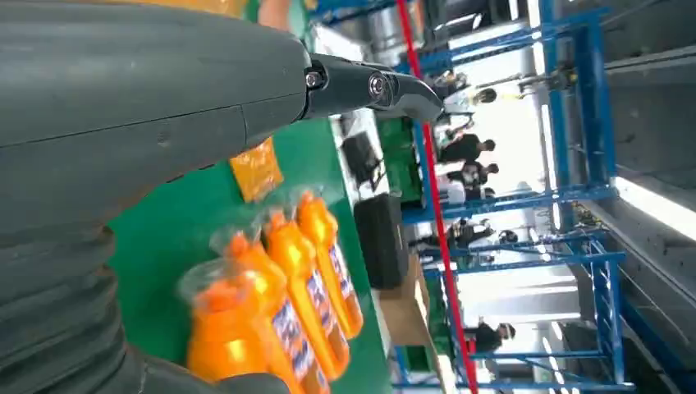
From the viewpoint of this shot, is the spot at pixel x=184, y=339 under 0.6 meters away? Return JSON.
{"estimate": true}
depth from camera for the spot at pixel x=125, y=300
Report lengths in m. Roughly is fine. Return JSON.
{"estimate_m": 0.29}
which is nearer, the spot at pixel x=206, y=311 or the spot at pixel x=211, y=248
Return JSON.
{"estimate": "spot at pixel x=206, y=311"}
